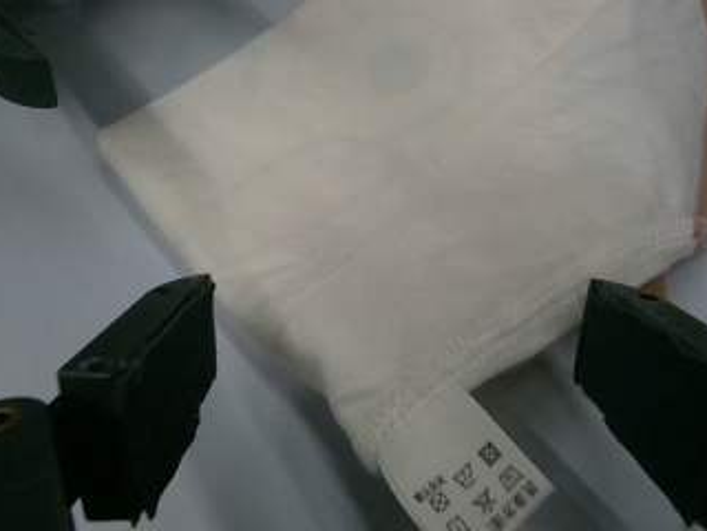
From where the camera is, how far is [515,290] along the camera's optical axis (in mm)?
99

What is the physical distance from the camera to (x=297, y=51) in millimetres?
163

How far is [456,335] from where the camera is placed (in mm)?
90

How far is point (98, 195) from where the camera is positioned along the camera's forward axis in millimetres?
153

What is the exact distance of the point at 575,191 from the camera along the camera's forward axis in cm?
11.3

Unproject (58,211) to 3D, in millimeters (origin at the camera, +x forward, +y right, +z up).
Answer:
(152, -95, 17)

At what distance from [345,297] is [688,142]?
93mm

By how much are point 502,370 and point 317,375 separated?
0.111ft

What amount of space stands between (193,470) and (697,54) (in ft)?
0.544

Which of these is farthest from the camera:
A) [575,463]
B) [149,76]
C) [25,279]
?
[149,76]

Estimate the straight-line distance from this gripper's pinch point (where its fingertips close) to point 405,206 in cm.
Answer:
2.3

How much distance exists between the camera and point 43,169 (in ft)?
0.532

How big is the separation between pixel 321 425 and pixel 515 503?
0.173 feet

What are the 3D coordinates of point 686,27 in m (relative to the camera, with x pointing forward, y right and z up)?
(0.134, 0.093, 0.066)

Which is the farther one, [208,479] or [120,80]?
[120,80]

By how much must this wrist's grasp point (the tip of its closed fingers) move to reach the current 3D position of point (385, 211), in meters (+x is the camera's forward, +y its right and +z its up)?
(0.009, 0.000, 0.020)

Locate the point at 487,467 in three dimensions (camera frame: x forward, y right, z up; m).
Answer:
(0.072, 0.020, -0.030)

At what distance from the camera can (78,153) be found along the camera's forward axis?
163 millimetres

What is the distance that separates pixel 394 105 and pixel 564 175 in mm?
55

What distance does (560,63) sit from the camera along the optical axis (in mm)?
141

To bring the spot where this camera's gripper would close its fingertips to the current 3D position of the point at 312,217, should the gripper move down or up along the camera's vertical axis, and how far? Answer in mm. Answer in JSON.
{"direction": "up", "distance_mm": 19}

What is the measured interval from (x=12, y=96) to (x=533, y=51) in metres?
0.143

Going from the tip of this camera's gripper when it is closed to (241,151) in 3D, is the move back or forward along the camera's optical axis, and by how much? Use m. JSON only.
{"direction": "forward", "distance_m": 0.031}

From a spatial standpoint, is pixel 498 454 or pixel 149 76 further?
pixel 149 76

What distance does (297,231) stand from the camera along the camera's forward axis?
4.90 inches

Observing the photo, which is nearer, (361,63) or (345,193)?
(345,193)

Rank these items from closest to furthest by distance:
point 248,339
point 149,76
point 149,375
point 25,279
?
point 149,375
point 248,339
point 25,279
point 149,76
